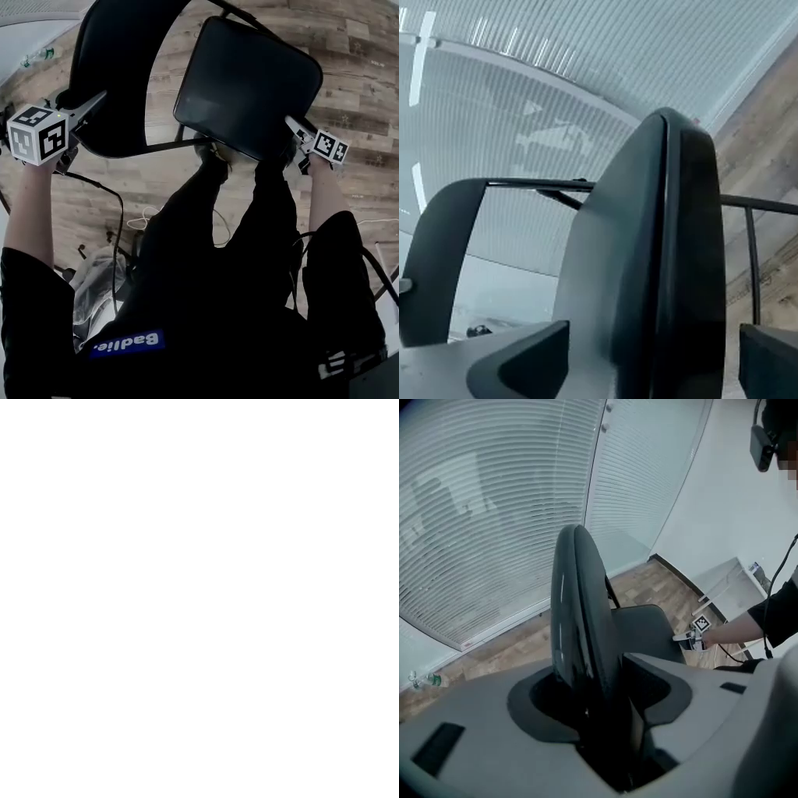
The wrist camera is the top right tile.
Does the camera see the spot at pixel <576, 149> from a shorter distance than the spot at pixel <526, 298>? yes
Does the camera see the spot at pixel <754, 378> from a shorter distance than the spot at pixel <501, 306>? yes
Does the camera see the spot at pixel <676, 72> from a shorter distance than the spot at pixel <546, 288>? yes
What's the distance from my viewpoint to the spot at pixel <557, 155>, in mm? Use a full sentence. Measured from the camera, the spot at pixel <557, 155> is 826mm away.
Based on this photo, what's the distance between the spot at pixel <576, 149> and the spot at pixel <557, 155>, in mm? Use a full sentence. Measured point to point, the spot at pixel <576, 149> and the spot at pixel <557, 155> are 85mm apart.
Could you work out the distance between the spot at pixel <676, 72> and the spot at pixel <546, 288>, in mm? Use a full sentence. The vector from the spot at pixel <676, 72> to the spot at pixel <546, 288> has a length of 1593mm.
